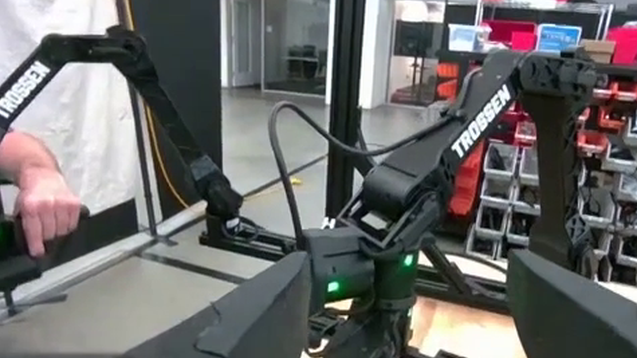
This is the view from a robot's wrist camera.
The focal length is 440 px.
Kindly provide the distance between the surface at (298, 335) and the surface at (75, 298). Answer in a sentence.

The estimated distance from the surface at (75, 298) to the surface at (298, 335) is 2.46 m.

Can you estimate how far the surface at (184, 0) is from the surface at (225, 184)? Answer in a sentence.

The real-world distance between the surface at (225, 184) and the surface at (184, 0) is approximately 2.49 m.

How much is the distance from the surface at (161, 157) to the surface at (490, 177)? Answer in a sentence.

The real-world distance between the surface at (161, 157) and the surface at (490, 177) is approximately 2.07 m.

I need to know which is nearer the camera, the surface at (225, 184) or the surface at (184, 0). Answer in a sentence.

Between the surface at (225, 184) and the surface at (184, 0), the one more in the foreground is the surface at (225, 184).

